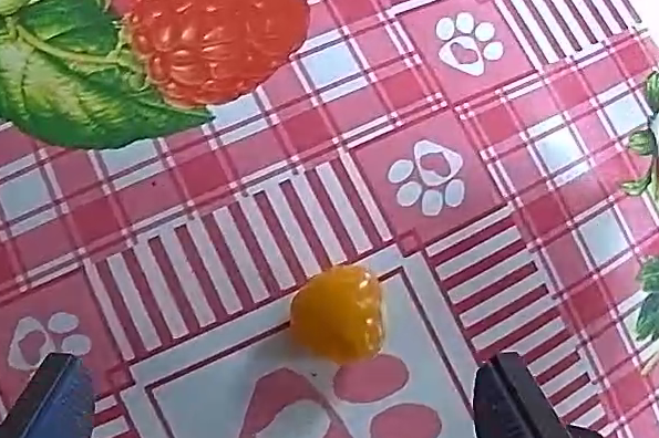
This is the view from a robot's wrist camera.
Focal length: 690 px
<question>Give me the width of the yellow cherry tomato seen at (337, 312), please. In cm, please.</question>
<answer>2.0 cm.</answer>
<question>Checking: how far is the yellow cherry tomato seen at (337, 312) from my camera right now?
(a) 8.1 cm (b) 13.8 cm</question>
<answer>(b) 13.8 cm</answer>
